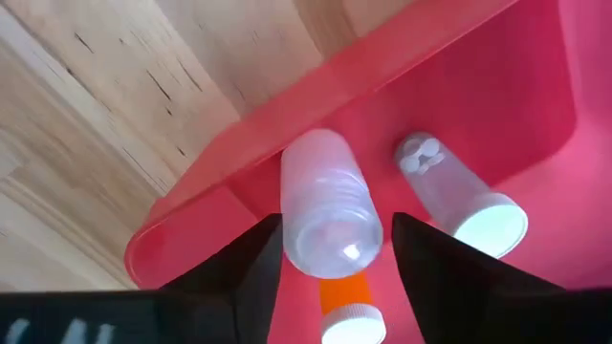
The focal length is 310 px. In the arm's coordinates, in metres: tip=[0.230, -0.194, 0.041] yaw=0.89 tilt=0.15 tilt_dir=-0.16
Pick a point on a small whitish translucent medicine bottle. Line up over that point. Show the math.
Small whitish translucent medicine bottle: pixel (332, 228)
Where the gripper would land: (342, 224)
Offset right in the picture ≈ -0.005 m
Offset up in the picture ≈ 0.010 m
Picture right, in the arm's axes = (cos(yaw), sin(yaw)) = (cos(0.89), sin(0.89)) = (0.629, 0.777)
Picture up, in the arm's axes = (-sin(yaw), cos(yaw)) = (-0.777, 0.629)
Move = offset right × picture right + offset up × picture up = -0.005 × (0.629, 0.777) + 0.010 × (-0.777, 0.629) = (-0.011, 0.002) m
New position = tip + move = (0.230, -0.194) + (-0.011, 0.002) = (0.219, -0.192) m
Length of the move = √((-0.011)² + 0.002²) = 0.011 m
Lined up to begin with (within 0.02 m)? 0.011 < 0.02, so yes
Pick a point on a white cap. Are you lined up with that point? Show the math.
White cap: pixel (488, 225)
Where the gripper would land: (342, 224)
Offset right in the picture ≈ 0.049 m
Offset up in the picture ≈ 0.002 m
Picture right, in the arm's axes = (cos(yaw), sin(yaw)) = (cos(0.89), sin(0.89)) = (0.629, 0.777)
Picture up, in the arm's axes = (-sin(yaw), cos(yaw)) = (-0.777, 0.629)
Move = offset right × picture right + offset up × picture up = 0.049 × (0.629, 0.777) + 0.002 × (-0.777, 0.629) = (0.029, 0.039) m
New position = tip + move = (0.230, -0.194) + (0.029, 0.039) = (0.259, -0.155) m
Length of the move = √(0.029² + 0.039²) = 0.049 m
Lined up (within 0.02 m)? 0.049 ≥ 0.02, so no
